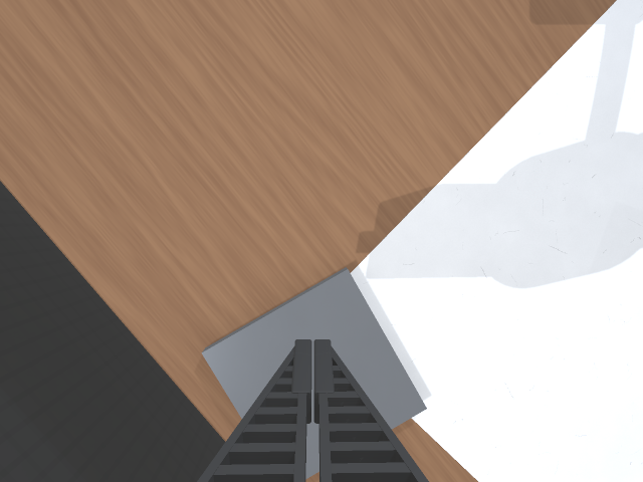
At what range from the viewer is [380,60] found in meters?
0.232

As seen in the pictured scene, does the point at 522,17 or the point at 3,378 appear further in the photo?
the point at 3,378

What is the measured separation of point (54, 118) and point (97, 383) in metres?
0.358

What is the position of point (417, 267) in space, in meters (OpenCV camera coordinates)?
(0.063, 0.018, 0.241)

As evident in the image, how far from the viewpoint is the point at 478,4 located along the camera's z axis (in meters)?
0.234

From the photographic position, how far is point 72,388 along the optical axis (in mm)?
417

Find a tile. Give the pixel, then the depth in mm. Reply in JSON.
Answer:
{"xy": [312, 319], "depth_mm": 230}

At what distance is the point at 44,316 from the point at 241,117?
1.328 ft

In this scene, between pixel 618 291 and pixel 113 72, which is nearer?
pixel 113 72

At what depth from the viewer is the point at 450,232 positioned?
24.1 centimetres

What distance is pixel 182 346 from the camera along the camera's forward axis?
0.775 ft

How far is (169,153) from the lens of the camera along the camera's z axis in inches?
9.02

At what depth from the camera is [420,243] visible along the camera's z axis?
0.240 metres

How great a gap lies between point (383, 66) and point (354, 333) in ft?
0.560

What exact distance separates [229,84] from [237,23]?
3.8cm

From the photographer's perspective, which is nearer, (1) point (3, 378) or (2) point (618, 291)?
(2) point (618, 291)

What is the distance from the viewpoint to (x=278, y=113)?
23.1 centimetres

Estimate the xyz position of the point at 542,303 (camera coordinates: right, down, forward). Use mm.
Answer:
(149, 42, 246)
